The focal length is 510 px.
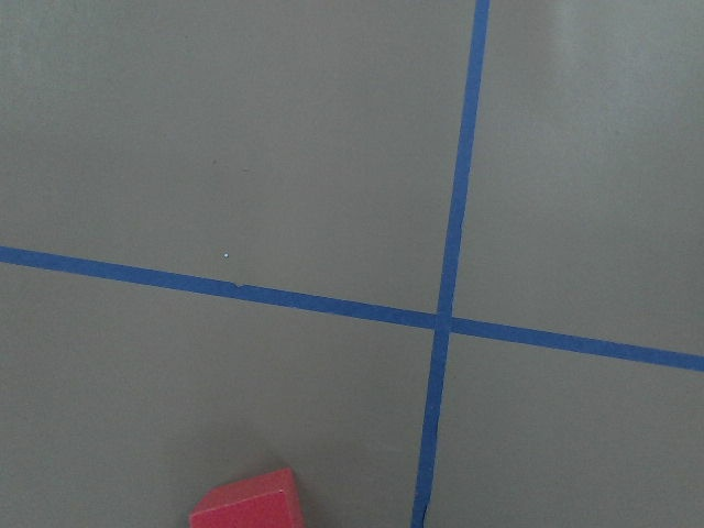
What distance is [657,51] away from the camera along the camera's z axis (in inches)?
14.50

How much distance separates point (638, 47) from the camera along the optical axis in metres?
0.368

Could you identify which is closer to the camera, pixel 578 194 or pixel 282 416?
pixel 282 416

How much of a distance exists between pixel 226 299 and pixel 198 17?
7.76 inches

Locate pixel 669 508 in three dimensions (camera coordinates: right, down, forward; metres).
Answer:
(0.201, 0.154, 0.322)

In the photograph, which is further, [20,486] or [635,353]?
[635,353]

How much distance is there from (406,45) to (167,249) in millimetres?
214

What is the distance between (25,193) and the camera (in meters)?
0.328

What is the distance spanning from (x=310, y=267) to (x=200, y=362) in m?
0.090

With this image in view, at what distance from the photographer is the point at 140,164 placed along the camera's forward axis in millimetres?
335

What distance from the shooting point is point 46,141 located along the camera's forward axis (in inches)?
13.14

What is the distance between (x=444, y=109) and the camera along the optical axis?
35.2 cm

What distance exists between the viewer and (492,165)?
34.8 centimetres

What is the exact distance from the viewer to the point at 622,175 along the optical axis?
35.2 cm

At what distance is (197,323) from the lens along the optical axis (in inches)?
12.66

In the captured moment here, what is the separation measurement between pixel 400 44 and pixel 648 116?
18.2 cm

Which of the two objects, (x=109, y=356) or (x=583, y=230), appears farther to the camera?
(x=583, y=230)

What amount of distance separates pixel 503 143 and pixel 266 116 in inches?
6.39

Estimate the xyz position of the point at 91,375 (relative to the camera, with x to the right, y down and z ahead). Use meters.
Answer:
(-0.160, 0.067, 0.314)

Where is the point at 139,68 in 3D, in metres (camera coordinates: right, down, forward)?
(-0.144, -0.133, 0.344)

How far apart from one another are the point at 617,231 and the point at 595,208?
0.021 meters
